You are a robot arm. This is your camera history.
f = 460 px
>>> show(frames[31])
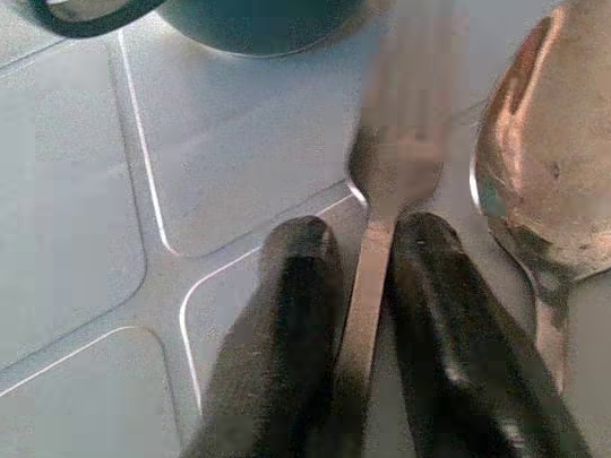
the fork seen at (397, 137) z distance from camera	11.3 cm
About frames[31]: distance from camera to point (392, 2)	13.7 cm
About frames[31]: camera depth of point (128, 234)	10.9 cm
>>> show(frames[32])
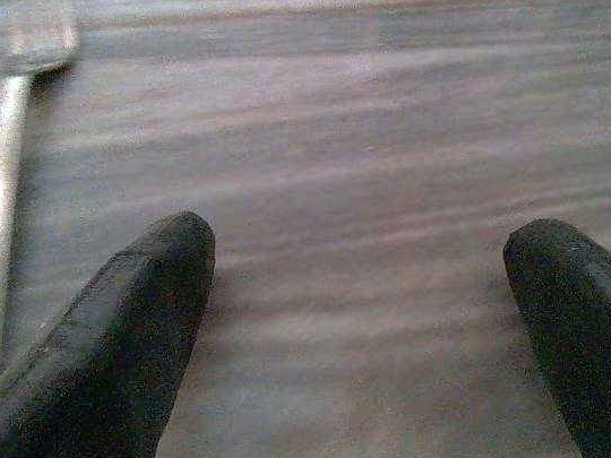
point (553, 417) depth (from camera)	8.0 cm
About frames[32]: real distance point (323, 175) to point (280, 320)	4.4 cm
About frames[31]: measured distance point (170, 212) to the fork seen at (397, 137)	6.0 cm
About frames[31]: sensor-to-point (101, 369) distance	10.1 cm
